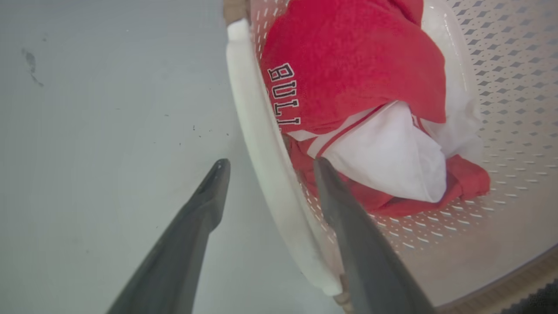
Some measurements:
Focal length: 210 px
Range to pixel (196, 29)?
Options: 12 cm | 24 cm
24 cm

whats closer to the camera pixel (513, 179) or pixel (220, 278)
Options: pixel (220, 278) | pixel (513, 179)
pixel (513, 179)

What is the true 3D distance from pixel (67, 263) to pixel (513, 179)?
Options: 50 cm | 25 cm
50 cm

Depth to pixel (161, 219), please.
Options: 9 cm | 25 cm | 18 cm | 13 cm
25 cm

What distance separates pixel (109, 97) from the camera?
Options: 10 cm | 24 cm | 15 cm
24 cm

